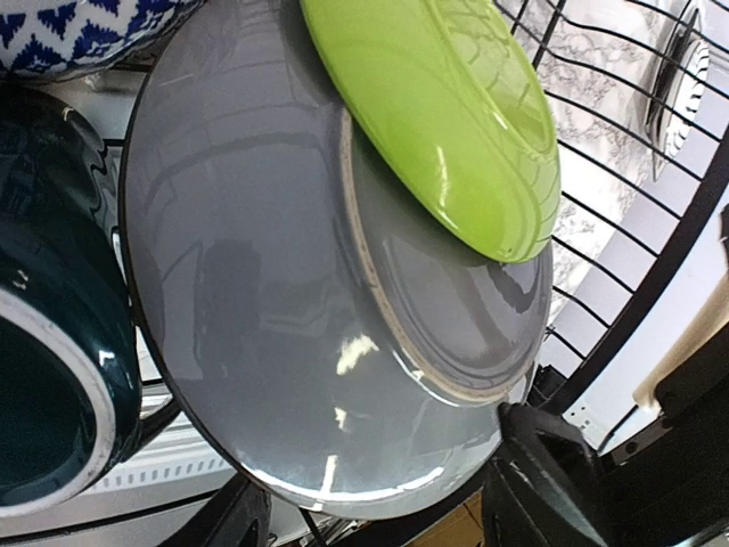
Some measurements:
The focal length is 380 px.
How far does the camera sit from the grey plate @ x=286, y=320? Round it. Spell it out. -> Seven centimetres.
Distance of the lime-green plate @ x=444, y=103 from the lens? Round it. Spell it out. -> Nine centimetres.
Between the surface at x=565, y=260 and the grey plate @ x=286, y=320, how far is it? Round it. Spell it out. -> Fifty-six centimetres.
Along the viewing direction, how far away is the surface at x=390, y=79? Round it. Spell it out. -> Eight centimetres.
How far are the surface at x=260, y=163 and the lime-green plate @ x=444, y=103 from each other? Round it. Spell it out. -> Five centimetres.
depth from camera for the surface at x=219, y=92
Round it. Spell it out. -> Seven centimetres.
Range to the surface at x=565, y=260? Round it. Spell it out. -> Fifty-four centimetres.
